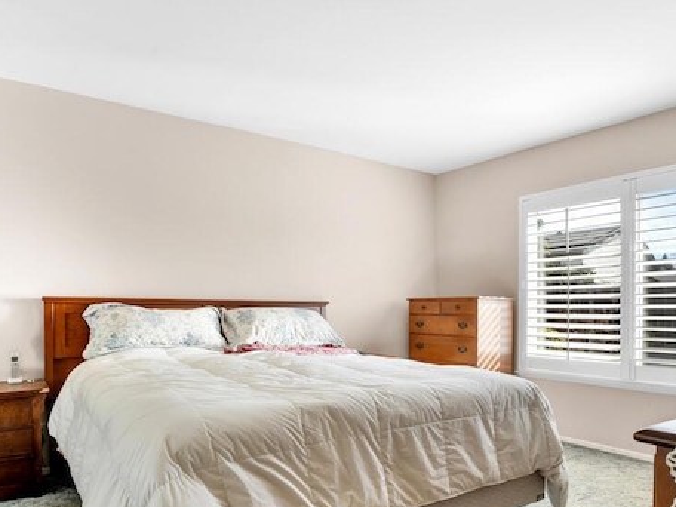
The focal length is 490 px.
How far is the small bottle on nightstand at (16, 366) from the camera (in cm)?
289.6
